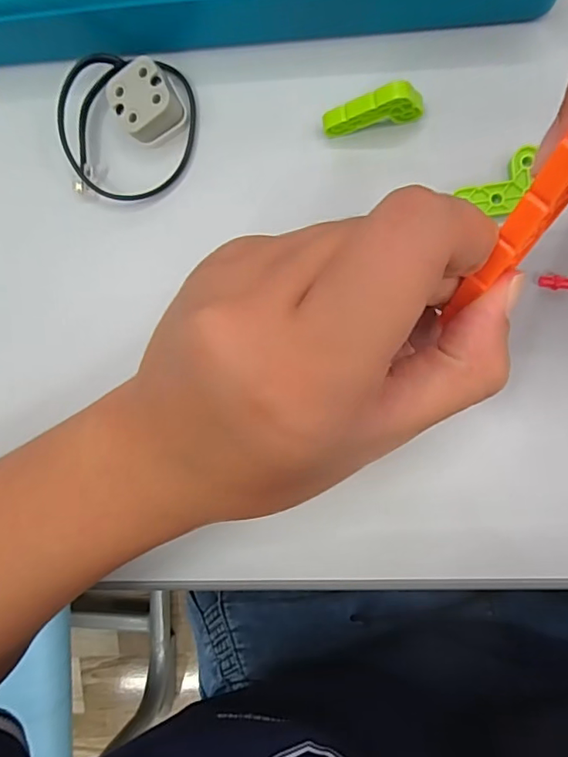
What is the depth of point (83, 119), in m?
0.205
